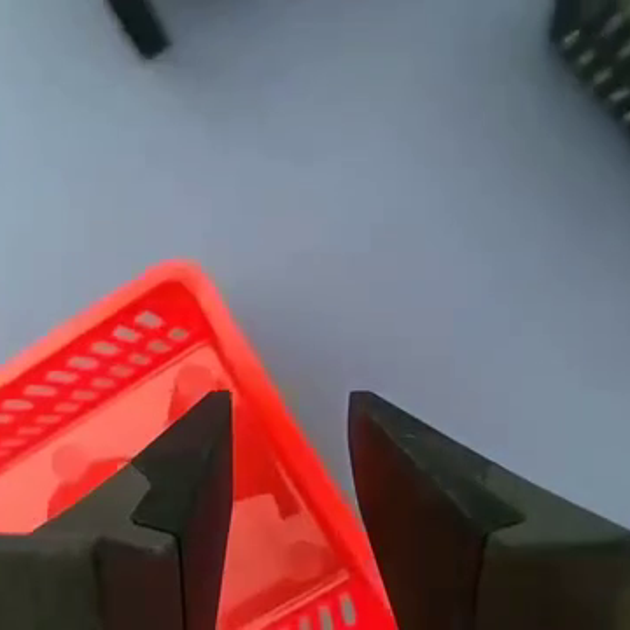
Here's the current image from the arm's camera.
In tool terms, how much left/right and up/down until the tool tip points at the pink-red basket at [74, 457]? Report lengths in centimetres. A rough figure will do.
Just 6cm left and 5cm down.
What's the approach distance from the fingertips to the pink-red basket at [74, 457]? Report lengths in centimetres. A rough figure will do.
About 6cm, forward only.
